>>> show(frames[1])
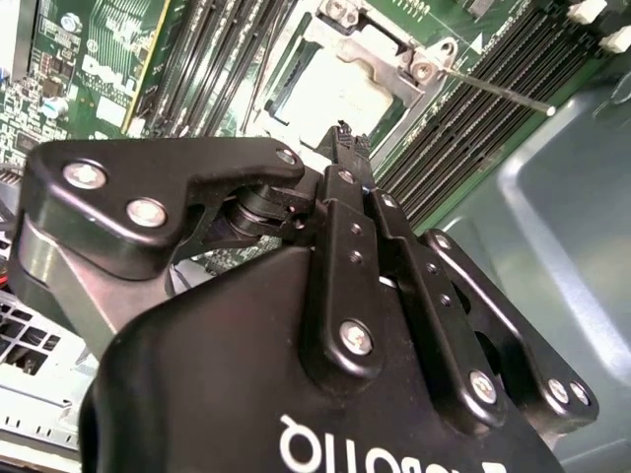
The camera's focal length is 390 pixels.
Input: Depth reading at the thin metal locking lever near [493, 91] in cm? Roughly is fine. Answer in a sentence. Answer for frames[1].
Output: The thin metal locking lever near [493, 91] sits 14 cm from the camera.
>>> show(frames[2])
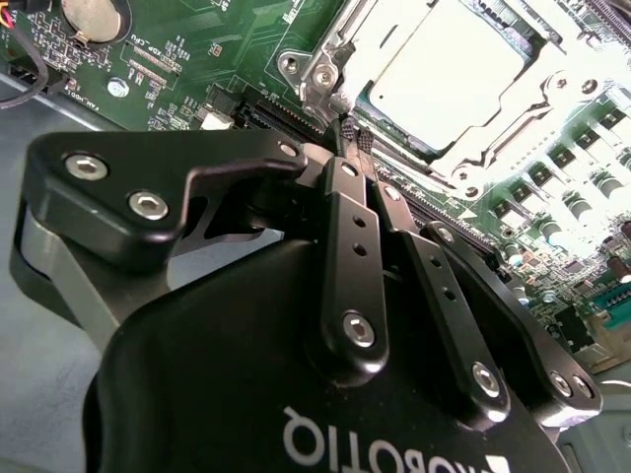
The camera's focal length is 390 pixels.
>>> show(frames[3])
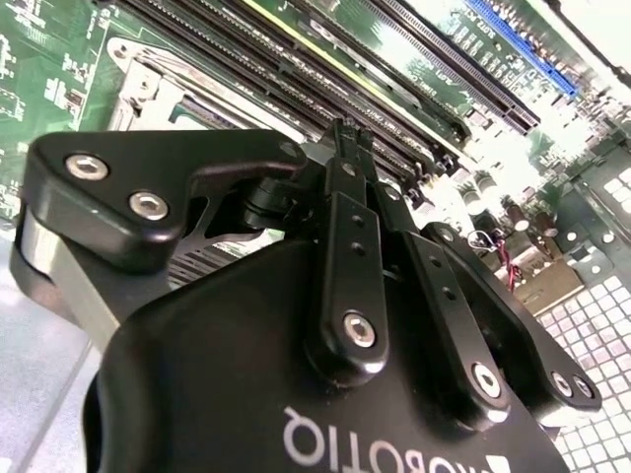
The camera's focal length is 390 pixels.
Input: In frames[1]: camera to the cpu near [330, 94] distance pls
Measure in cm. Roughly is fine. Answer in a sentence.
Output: Judging by eye, the cpu near [330, 94] is 18 cm from the camera.
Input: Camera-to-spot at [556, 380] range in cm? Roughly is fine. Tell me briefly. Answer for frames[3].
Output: The depth of the spot at [556, 380] is 9 cm.
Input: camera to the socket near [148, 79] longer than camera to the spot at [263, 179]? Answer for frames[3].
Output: yes
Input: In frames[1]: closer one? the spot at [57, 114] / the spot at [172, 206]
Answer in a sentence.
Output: Of the spot at [57, 114] and the spot at [172, 206], the one in front from the camera's view is the spot at [172, 206].
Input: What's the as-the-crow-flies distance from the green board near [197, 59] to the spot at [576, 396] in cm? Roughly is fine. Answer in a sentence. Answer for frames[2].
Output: A string stretched from the green board near [197, 59] to the spot at [576, 396] would measure 16 cm.
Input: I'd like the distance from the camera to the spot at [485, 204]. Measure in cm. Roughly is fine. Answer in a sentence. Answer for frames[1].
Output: The spot at [485, 204] has a depth from the camera of 20 cm.
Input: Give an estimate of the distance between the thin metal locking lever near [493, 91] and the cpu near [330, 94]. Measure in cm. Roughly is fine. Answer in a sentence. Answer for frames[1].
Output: From the thin metal locking lever near [493, 91] to the cpu near [330, 94] it is 7 cm.
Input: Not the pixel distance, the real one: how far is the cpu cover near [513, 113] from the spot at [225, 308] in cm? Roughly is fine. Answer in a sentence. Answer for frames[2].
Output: The vector from the cpu cover near [513, 113] to the spot at [225, 308] has a length of 13 cm.
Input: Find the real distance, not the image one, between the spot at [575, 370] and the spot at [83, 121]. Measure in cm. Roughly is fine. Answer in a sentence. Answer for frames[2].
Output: Measured point to point, the spot at [575, 370] and the spot at [83, 121] are 19 cm apart.
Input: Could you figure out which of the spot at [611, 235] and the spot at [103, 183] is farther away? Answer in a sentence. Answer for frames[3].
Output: Seen from the camera, of the spot at [611, 235] and the spot at [103, 183] the further one is the spot at [611, 235].
